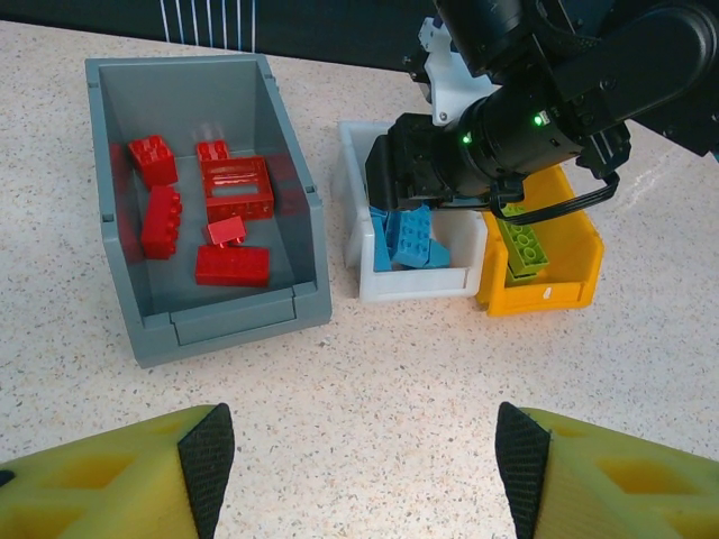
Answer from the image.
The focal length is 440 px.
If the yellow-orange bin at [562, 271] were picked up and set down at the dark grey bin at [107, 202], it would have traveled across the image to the left.
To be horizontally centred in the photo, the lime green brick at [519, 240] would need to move left.
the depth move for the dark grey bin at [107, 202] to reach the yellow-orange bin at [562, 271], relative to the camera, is farther
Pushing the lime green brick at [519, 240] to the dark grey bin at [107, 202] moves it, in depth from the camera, closer
